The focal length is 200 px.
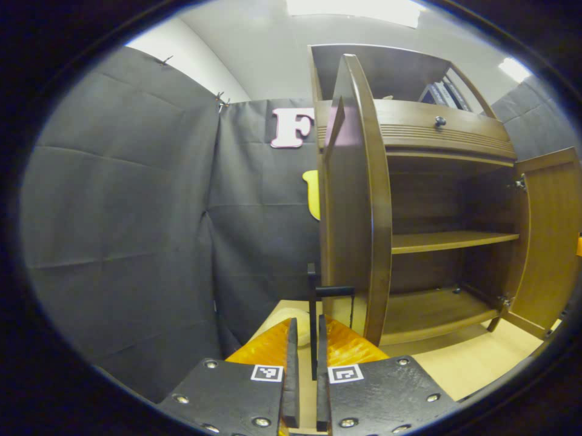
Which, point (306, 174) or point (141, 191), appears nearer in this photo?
point (141, 191)

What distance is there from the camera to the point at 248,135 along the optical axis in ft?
3.889

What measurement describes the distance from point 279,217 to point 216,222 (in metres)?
0.414

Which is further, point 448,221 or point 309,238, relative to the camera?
point 309,238

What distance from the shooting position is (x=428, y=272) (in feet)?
2.187

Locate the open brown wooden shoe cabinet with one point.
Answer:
(452, 199)

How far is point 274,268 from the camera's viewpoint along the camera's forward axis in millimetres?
1152

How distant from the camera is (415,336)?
0.402 metres

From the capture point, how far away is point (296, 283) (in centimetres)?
114.4

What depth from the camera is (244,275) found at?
3.826 ft

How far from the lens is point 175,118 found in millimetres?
820

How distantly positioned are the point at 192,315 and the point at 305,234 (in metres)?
0.878

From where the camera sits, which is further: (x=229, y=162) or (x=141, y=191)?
(x=229, y=162)

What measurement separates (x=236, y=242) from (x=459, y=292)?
4.073ft

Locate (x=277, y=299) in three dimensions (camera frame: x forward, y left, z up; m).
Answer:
(1.154, 0.096, -0.598)

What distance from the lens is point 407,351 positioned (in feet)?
1.210

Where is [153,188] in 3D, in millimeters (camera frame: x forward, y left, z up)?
(747, 657, 160)

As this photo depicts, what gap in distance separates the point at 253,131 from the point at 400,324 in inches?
56.33
